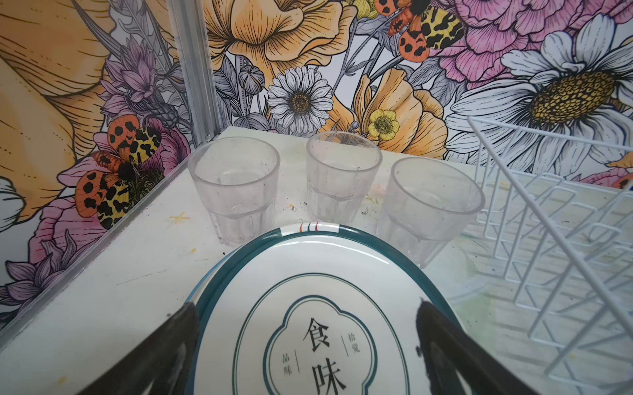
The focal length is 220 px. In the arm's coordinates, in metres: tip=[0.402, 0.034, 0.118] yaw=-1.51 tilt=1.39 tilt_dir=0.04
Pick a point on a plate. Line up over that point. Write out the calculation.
Plate: pixel (308, 303)
Spot straight below the gripper: (296, 381)
Gap right in the image ≈ 0.009 m
Gap up in the image ≈ 0.047 m
Image right, in the arm's axes = (cos(yaw), sin(yaw)) = (cos(-1.51), sin(-1.51)) = (0.061, -0.998)
Image up, in the arm's axes = (-sin(yaw), cos(yaw)) = (0.998, 0.061)
Move = gap right * image right + gap up * image up = 0.009 * (0.061, -0.998) + 0.047 * (0.998, 0.061) = (0.047, -0.006) m
Target = tip + move = (0.402, 0.034) + (0.047, -0.006) = (0.449, 0.028) m
Length of the move = sqrt(0.047^2 + (-0.006)^2) = 0.047 m
Lined up to begin with (within 0.02 m)? 0.047 >= 0.02, so no
